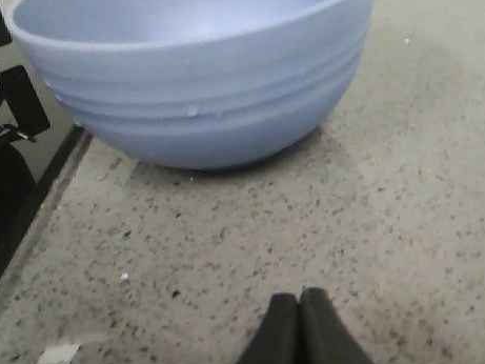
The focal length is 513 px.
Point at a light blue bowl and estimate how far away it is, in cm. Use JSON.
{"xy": [199, 47], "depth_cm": 15.6}
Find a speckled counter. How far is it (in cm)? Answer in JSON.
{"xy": [436, 221], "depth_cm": 19.1}
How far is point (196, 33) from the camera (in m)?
0.286
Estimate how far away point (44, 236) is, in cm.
20.5
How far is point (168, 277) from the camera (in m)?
0.181
